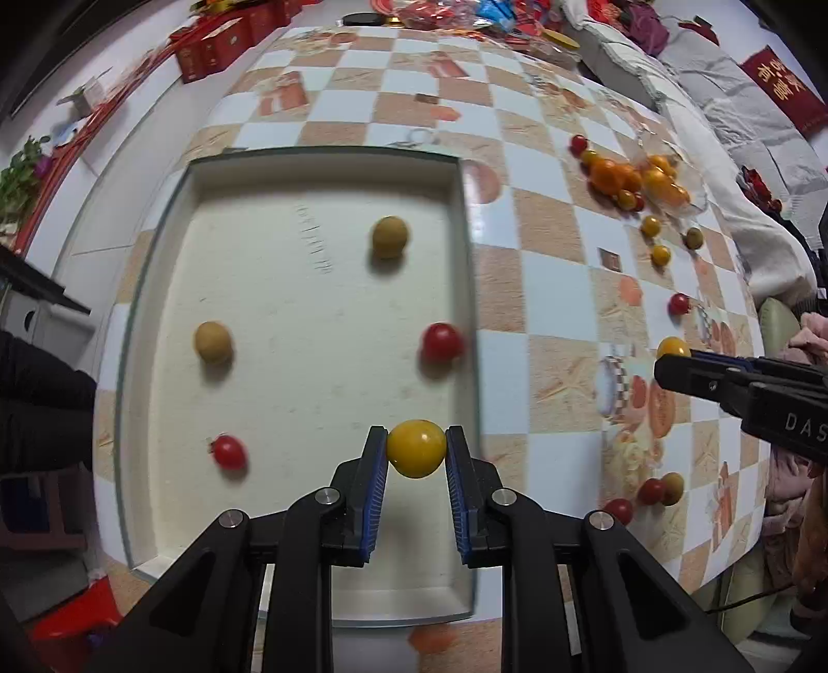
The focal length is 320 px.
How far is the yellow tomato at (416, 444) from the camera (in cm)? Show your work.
Real size ≈ 2.1 cm
Edges: (416, 420), (416, 478)
Apparent size = 478 - 420 = 58 px
Depth = focal length · real size / apparent size = 320 · 2.1 / 58 = 11.6 cm
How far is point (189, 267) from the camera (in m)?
0.177
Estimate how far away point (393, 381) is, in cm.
18.1
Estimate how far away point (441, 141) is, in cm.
23.8
